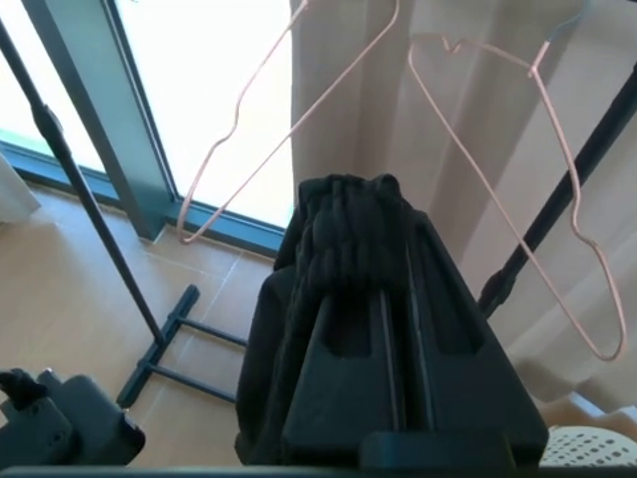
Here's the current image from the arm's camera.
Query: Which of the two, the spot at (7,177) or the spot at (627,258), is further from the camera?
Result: The spot at (7,177), by depth.
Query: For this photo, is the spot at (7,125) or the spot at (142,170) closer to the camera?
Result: Looks like the spot at (142,170).
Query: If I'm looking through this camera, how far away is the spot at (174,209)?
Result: 1.63 m or so.
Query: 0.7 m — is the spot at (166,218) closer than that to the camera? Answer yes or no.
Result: No
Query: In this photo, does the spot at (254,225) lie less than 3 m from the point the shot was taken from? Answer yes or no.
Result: Yes
